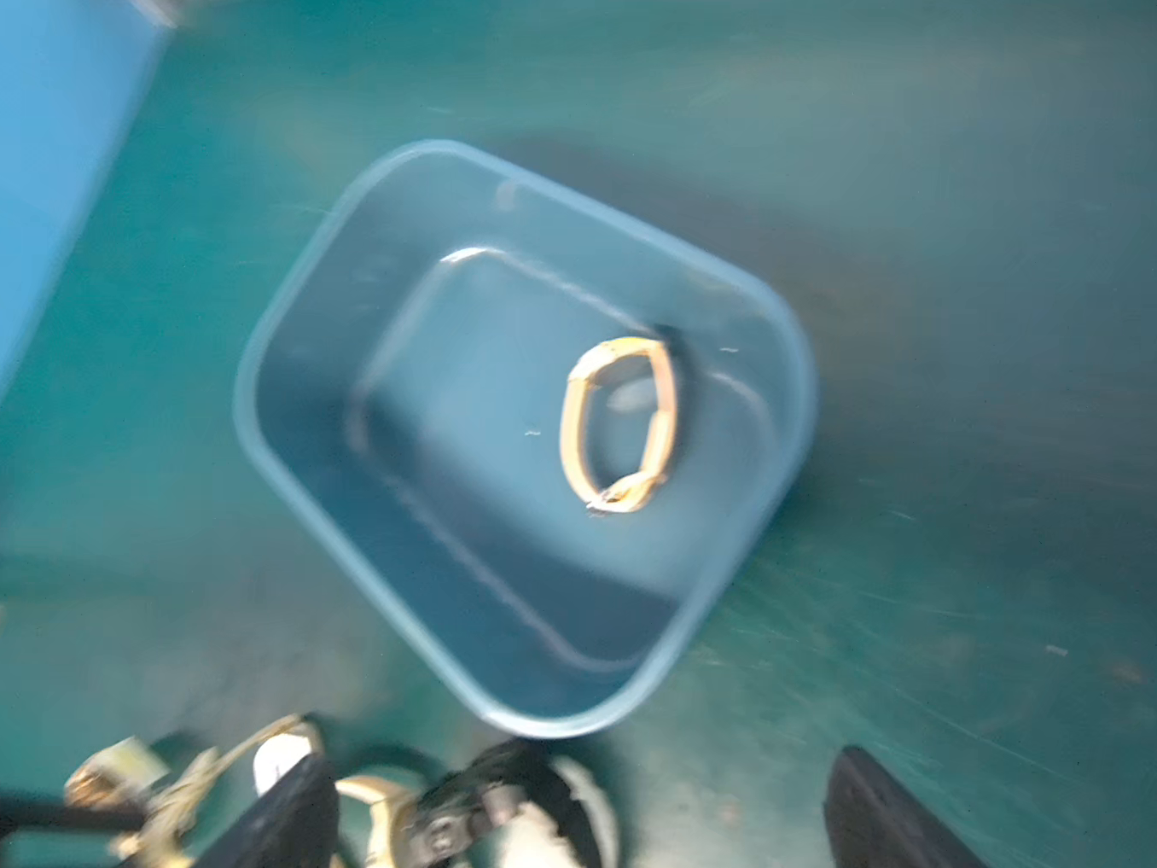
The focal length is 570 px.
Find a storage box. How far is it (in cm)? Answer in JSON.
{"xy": [280, 443], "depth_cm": 26.1}
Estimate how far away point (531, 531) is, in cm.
27.4
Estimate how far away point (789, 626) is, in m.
0.223
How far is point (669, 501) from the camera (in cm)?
25.1
